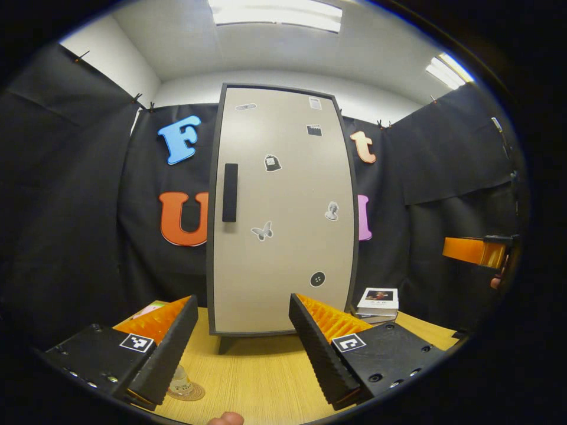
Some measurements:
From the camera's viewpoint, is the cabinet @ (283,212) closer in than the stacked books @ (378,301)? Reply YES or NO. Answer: YES.
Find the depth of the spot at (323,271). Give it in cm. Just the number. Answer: 46.0
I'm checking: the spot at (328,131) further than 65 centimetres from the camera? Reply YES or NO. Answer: NO.
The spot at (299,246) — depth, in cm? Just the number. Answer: 45.0
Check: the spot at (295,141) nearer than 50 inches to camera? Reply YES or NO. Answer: YES.
